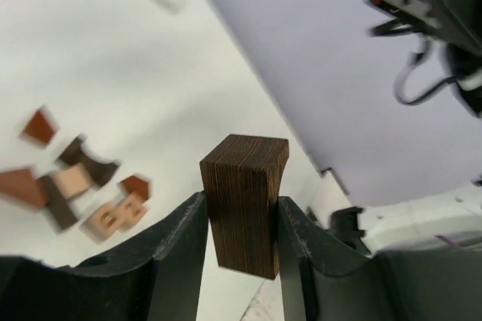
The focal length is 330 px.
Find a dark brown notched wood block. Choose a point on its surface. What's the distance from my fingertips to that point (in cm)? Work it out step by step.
Where the fingertips would meet: pixel (243, 201), depth ≈ 14.9 cm
Dark brown notched wood block: pixel (243, 169), depth ≈ 12.4 cm
Ahead = object depth − fingertip depth = 12.4 − 14.9 = -2.5 cm
Right of the fingertips ≈ 0.1 cm
Down from the fingertips ≈ -1.5 cm
Distance = √(ahead² + right² + down²) = √((-2.5)² + 0.1² + (-1.5)²) = 2.9 cm
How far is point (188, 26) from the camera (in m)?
0.631
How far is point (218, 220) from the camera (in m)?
0.142
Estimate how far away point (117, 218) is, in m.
0.366
